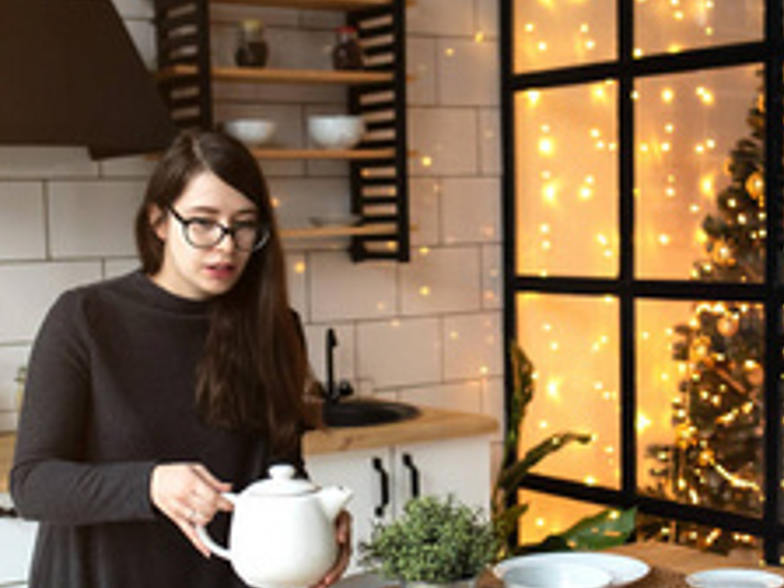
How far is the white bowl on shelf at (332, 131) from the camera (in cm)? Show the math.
Edges: (307, 130), (365, 130)
Actual size ≈ 14.8 cm
Size in the image = 365 - 307 = 58 px
Focal length ≈ 1560 px
Distance from the camera = focal length * actual size / size in the image = 1560 * 14.8 / 58 = 398.1 cm
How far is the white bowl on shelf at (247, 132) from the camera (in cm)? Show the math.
Edges: (225, 128), (276, 128)
Actual size ≈ 12.5 cm
Size in the image = 276 - 225 = 51 px
Distance from the camera = focal length * actual size / size in the image = 1560 * 12.5 / 51 = 382.4 cm
